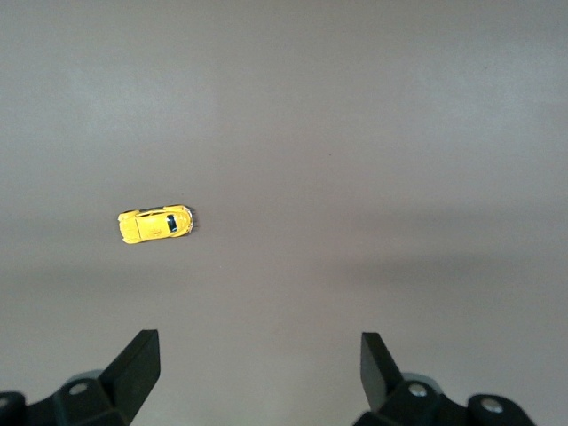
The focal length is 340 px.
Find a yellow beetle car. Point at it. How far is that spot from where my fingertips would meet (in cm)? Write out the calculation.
Where the fingertips would meet: pixel (263, 339), depth ≈ 16.4 cm
Yellow beetle car: pixel (170, 221), depth ≈ 49.2 cm
Ahead = object depth - fingertip depth = 49.2 - 16.4 = 32.8 cm
Right of the fingertips ≈ -15.5 cm
Down from the fingertips ≈ -5.0 cm
Total distance = √(ahead² + right² + down²) = √(32.8² + (-15.5)² + (-5.0)²) = 36.6 cm
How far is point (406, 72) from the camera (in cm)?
47.8
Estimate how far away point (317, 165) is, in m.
0.505
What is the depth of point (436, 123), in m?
0.492
